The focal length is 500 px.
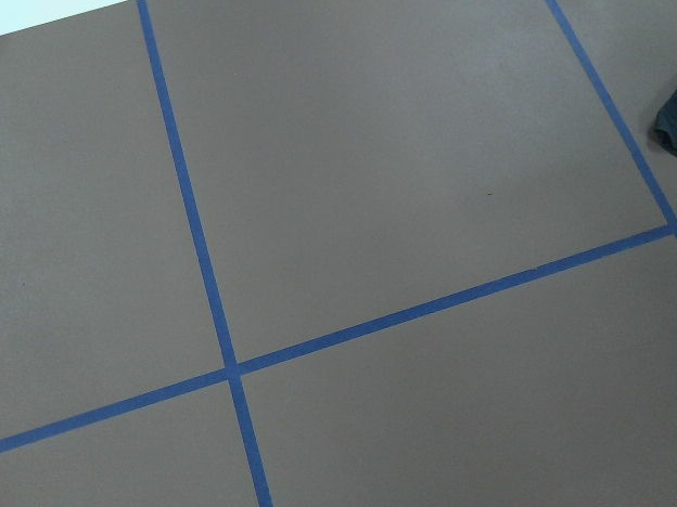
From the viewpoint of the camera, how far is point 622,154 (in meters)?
0.46

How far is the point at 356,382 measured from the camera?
1.334ft

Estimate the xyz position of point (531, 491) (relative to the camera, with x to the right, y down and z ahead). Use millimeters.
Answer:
(146, 181, 380)

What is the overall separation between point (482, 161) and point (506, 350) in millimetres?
171

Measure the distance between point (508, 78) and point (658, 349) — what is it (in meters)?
0.28

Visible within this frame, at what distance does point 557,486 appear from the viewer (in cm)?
38.1

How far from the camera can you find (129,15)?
52.0 centimetres

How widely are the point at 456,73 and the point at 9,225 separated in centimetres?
43.9

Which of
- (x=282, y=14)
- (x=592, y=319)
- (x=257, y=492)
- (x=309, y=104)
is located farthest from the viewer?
(x=282, y=14)

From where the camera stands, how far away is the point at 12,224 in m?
0.45

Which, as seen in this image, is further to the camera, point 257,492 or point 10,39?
point 10,39

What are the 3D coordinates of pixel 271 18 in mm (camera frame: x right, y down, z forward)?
(-68, -239, 515)

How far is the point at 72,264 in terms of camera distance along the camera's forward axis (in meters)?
0.44

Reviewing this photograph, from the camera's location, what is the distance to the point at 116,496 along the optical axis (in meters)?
0.39

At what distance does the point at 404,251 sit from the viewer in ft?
1.44

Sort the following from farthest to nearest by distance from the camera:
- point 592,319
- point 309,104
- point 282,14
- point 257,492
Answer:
point 282,14 > point 309,104 > point 592,319 > point 257,492

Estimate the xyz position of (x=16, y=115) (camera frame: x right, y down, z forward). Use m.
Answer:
(-0.311, -0.134, 0.488)

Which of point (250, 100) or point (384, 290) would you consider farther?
point (250, 100)

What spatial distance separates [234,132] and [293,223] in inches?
4.27

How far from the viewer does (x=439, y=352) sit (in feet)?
1.35

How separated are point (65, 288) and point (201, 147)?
17.2 centimetres

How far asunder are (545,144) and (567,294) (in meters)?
0.14

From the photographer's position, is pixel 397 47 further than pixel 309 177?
Yes
